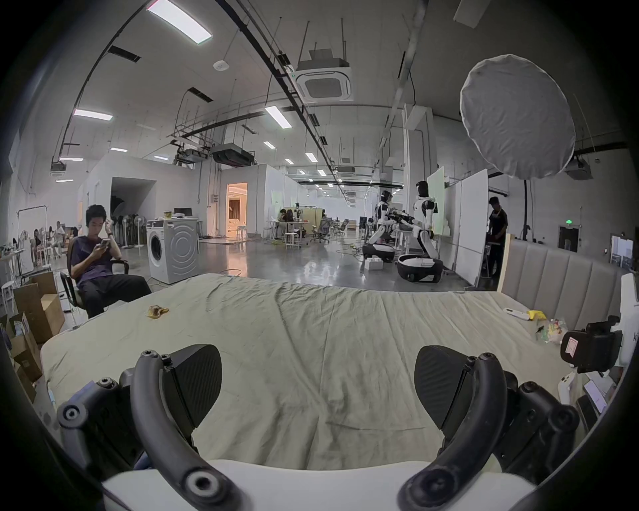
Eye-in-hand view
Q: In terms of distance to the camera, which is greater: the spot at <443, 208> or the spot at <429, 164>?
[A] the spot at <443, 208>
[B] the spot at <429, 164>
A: [B] the spot at <429, 164>
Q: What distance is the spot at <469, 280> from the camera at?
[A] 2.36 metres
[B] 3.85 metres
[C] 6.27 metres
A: [A] 2.36 metres
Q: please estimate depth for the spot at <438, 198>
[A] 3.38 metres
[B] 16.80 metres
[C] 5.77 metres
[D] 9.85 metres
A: [A] 3.38 metres
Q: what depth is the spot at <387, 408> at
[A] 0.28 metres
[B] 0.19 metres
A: [A] 0.28 metres
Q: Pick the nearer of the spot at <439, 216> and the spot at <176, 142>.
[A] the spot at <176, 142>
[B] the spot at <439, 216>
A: [B] the spot at <439, 216>
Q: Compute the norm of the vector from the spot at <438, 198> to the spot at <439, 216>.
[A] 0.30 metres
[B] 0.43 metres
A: [B] 0.43 metres
